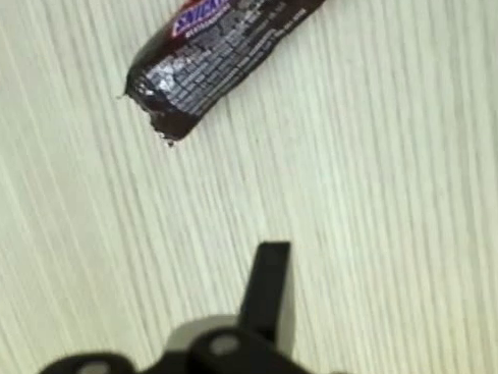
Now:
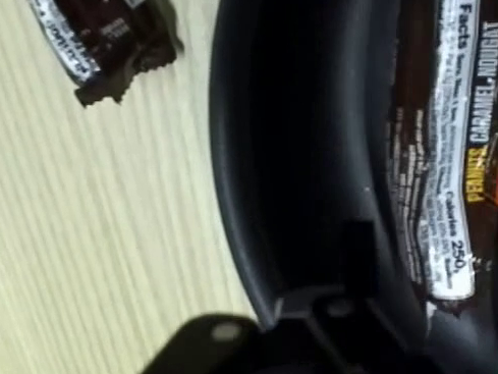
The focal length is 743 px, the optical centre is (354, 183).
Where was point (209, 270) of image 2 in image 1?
out of view
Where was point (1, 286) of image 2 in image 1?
[326, 179]
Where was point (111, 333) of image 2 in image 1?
[440, 230]
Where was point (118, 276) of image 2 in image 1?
[462, 165]
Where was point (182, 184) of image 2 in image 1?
out of view
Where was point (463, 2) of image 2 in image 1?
out of view
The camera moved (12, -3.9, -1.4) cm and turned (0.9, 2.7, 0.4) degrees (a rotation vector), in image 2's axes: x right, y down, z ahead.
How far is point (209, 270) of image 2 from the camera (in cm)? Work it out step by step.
Same point in image 1: out of view, so can't triangulate
Depth by eye ~ 28.6 cm
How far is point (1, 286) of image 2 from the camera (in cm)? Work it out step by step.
Same point in image 1: (326, 179)
Lens distortion: small
With the camera's turn undone = (326, 179) rotated by (-0.9, -2.7, -0.4) degrees = (291, 191)
Shift in x = 291 - 1 = 290 px
Pixels from centre = 291 - 354 = -63 px
Depth = (focal length * move right - pixels from centre * move ahead) / shift = (743 * 12 - (-63) * (-1.4)) / 290 = (8916 - 88.2) / 290 = 8827.8 / 290 = 30.4 cm
